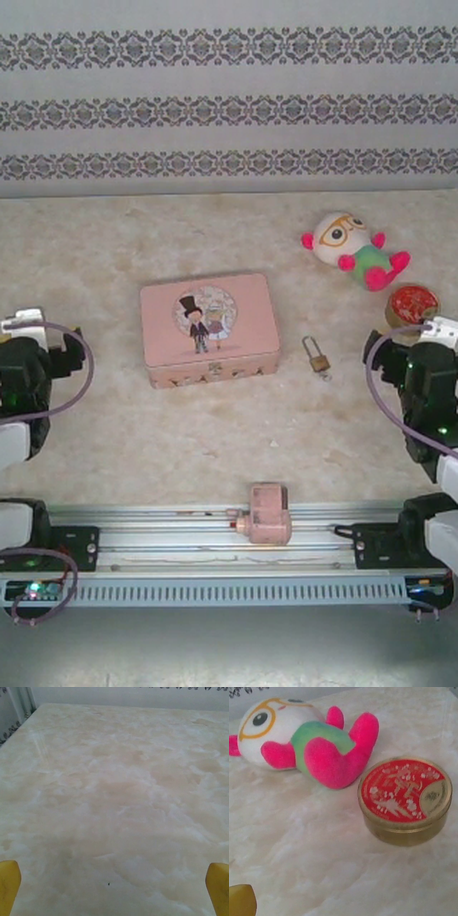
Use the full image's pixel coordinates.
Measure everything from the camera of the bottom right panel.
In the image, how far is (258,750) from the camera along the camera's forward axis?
0.309 metres

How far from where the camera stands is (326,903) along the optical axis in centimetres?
22.0

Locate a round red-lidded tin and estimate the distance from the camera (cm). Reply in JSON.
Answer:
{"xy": [405, 800], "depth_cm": 22.8}

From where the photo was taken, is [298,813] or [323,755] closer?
[323,755]

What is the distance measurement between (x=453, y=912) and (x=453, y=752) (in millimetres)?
216

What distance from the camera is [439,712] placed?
38.0cm

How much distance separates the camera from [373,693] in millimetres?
468

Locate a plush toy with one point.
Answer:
[304, 737]

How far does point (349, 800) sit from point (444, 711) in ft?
0.773

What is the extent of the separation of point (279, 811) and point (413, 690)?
34.4cm

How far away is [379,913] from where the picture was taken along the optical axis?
202 millimetres

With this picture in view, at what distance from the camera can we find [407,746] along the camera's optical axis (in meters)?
0.341

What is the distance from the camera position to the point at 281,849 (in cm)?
27.1

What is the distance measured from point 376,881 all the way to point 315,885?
0.060 metres

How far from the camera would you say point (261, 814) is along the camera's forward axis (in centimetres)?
31.5

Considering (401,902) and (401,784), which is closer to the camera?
(401,902)

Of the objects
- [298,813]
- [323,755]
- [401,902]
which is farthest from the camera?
[298,813]

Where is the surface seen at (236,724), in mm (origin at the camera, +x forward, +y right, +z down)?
(494, -211, -154)

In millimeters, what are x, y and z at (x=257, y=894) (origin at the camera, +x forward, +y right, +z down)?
(242, -86, 94)
